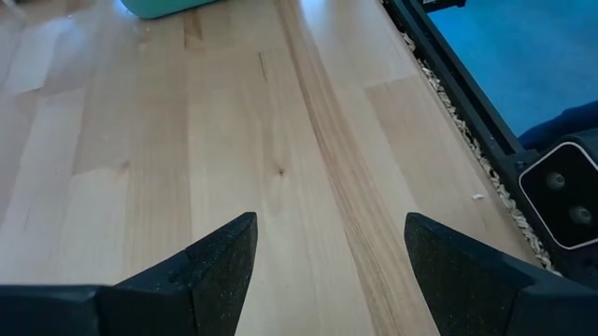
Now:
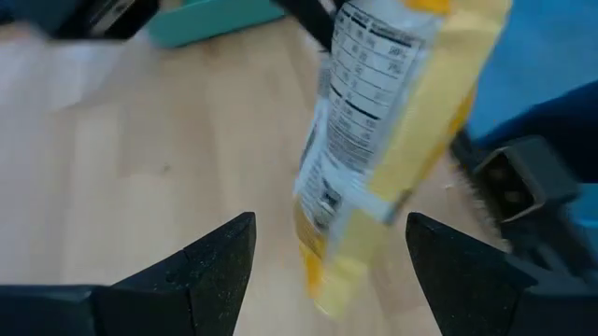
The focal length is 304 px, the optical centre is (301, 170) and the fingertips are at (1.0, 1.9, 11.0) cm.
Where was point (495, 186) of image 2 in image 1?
[550, 198]
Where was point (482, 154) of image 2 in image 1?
[527, 153]
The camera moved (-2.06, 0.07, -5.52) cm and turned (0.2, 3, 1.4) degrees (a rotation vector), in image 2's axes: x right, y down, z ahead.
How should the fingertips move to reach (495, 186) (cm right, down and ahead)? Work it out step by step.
Match in image 1: (550, 198)
Lens distortion: small
With the camera's turn undone = (550, 198) rotated by (-0.2, -3, -1.4) degrees = (525, 192)
Disparity in x = 525 - 495 = 30 px
Pixels from centre = 525 - 301 = 224 px
Depth = (focal length * move right - pixels from centre * move ahead) / disparity = (304 * (-2.06) - 224 * (-5.52)) / 30 = (-626.24 - (-1236.48)) / 30 = 610.24 / 30 = 20.3 cm
Right of the camera = (x - centre x) * depth / focal length = (495 - 301) * 20.3 / 304 = 13.0 cm
Down from the camera = (y - centre y) * depth / focal length = (186 - 170) * 20.3 / 304 = 1.1 cm
Offset = (right, down, depth) - fingertips = (13.0, 1.1, 20.3) - (1.0, 1.9, 11.0) = (12.0, -0.8, 9.3) cm
Would the fingertips close on that exact spot? no
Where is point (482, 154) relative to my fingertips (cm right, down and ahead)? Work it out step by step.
Match in image 1: (527, 153)
Lens distortion: small
With the camera's turn undone = (527, 153) rotated by (-0.2, -3, -1.4) degrees = (503, 150)
Disparity in x = 503 - 482 = 21 px
Pixels from centre = 503 - 301 = 202 px
Depth = (focal length * move right - pixels from centre * move ahead) / disparity = (304 * (-2.06) - 202 * (-5.52)) / 21 = (-626.24 - (-1115.04)) / 21 = 488.8 / 21 = 23.3 cm
Right of the camera = (x - centre x) * depth / focal length = (482 - 301) * 23.3 / 304 = 13.9 cm
Down from the camera = (y - centre y) * depth / focal length = (154 - 170) * 23.3 / 304 = -1.2 cm
Offset = (right, down, depth) - fingertips = (13.9, -1.2, 23.3) - (1.0, 1.9, 11.0) = (12.9, -3.1, 12.3) cm
Would the fingertips close on that exact spot? no
